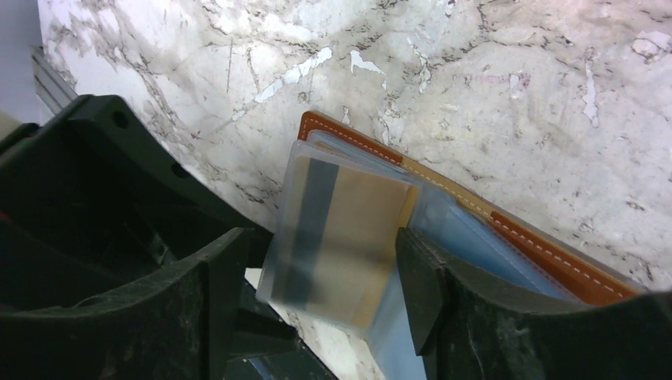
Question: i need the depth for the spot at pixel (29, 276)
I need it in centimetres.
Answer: Estimated at 10.0cm.

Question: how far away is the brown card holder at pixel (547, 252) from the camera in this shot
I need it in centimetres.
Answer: Somewhere near 11.7cm.

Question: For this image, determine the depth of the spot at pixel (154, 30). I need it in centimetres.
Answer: Roughly 25.9cm from the viewpoint.

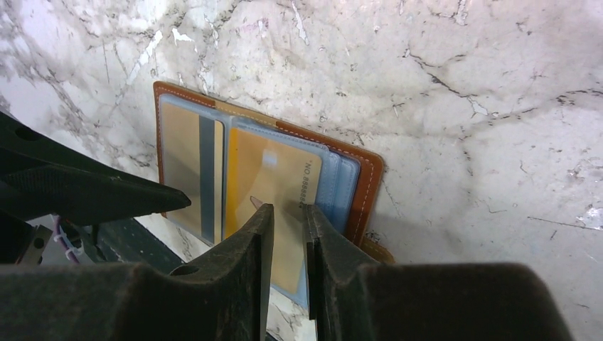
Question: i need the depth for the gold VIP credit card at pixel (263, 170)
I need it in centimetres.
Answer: Estimated at 15.9cm.

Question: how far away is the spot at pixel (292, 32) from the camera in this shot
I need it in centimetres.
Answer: Somewhere near 13.9cm.

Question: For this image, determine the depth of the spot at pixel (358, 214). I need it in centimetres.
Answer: Roughly 14.0cm from the viewpoint.

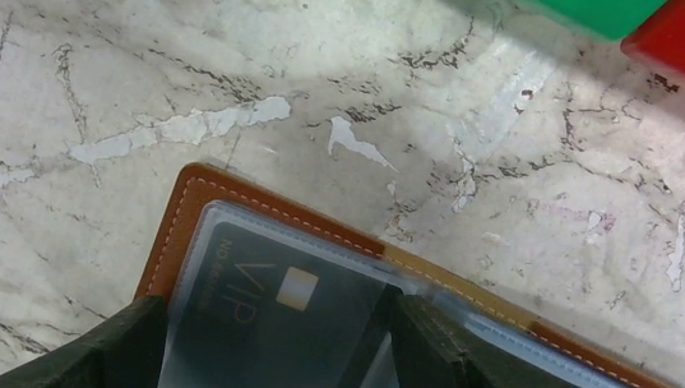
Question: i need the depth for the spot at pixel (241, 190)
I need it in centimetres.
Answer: Estimated at 14.9cm.

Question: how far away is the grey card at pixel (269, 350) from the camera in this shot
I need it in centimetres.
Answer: Somewhere near 15.5cm.

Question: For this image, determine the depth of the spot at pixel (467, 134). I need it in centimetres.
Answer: Roughly 14.3cm from the viewpoint.

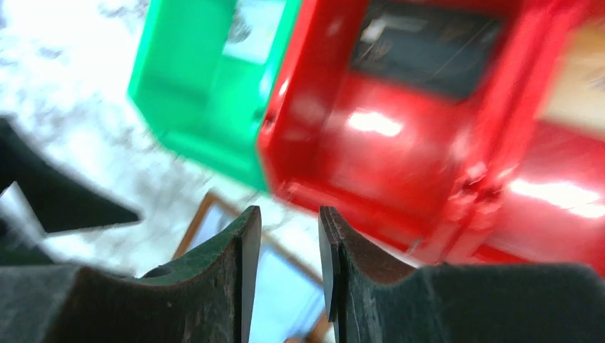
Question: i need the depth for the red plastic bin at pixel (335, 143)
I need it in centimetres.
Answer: Estimated at 24.8cm.

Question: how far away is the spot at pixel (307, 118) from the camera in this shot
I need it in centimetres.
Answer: Somewhere near 21.9cm.

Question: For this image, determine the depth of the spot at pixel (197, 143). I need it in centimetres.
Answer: Roughly 24.9cm from the viewpoint.

